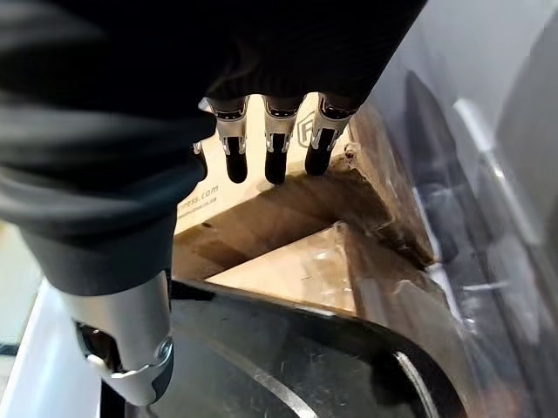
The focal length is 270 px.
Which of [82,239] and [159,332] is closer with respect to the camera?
[82,239]

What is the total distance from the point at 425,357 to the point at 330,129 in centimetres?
10.0

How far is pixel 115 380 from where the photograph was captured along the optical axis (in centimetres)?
7.5

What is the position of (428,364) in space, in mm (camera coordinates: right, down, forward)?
(56, 49, 95)

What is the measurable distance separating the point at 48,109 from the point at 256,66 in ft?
0.15

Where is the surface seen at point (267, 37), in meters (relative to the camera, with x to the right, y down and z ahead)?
(0.000, -0.042, 0.062)

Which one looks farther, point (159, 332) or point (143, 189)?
point (159, 332)

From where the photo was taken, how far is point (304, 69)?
0.08 m

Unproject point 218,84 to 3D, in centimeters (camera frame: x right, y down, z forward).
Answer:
(-1.1, -3.1, 6.1)

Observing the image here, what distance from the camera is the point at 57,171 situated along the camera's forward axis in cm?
5.0

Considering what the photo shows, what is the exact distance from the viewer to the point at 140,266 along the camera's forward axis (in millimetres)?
56

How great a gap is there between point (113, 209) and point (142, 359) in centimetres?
4.8

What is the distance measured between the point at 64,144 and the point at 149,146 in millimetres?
15

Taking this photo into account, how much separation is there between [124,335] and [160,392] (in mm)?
31

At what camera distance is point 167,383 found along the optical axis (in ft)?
0.28

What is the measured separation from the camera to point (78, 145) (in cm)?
4.7

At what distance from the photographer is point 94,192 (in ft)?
0.15

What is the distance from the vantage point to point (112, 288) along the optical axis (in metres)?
0.06

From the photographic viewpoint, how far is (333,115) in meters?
0.12

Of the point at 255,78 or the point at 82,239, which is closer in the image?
the point at 82,239
